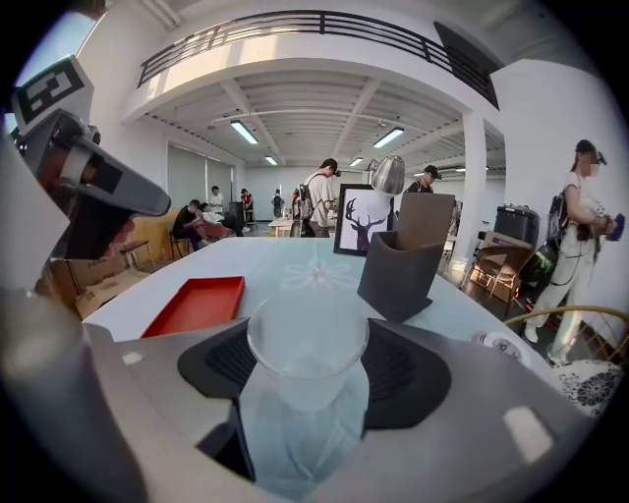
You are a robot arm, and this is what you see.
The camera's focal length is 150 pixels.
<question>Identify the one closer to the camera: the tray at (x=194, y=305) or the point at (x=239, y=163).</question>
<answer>The tray at (x=194, y=305)</answer>
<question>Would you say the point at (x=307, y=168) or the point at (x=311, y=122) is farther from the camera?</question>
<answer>The point at (x=307, y=168)</answer>
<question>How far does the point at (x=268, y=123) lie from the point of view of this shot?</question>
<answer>2.61 meters</answer>
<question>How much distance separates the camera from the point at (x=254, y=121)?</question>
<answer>2.32 meters</answer>
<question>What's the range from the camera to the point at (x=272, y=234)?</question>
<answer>3.36 meters</answer>
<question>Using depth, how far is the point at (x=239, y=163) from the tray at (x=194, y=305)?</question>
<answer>5.82 meters</answer>
